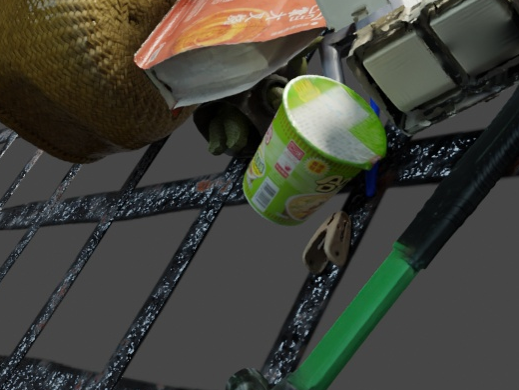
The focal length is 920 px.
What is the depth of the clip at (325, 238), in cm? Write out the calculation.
Edge pixels: (348, 215), (309, 271)
True size ~ 5.6 cm
Size in pixels = sqrt((348 - 309)**2 + (271 - 215)**2) = 68 px
Depth = focal length * true size / size in pixels = 920 * 5.6 / 68 = 75.8 cm
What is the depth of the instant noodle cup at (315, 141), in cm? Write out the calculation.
Edge pixels: (348, 86), (284, 225)
True size ~ 13.2 cm
Size in pixels = sqrt((348 - 284)**2 + (225 - 86)**2) = 153 px
Depth = focal length * true size / size in pixels = 920 * 13.2 / 153 = 79.4 cm
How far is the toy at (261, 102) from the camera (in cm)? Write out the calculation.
Edge pixels: (192, 116), (320, 41)
True size ~ 16.1 cm
Size in pixels = sqrt((320 - 192)**2 + (116 - 41)**2) = 148 px
Depth = focal length * true size / size in pixels = 920 * 16.1 / 148 = 100.1 cm
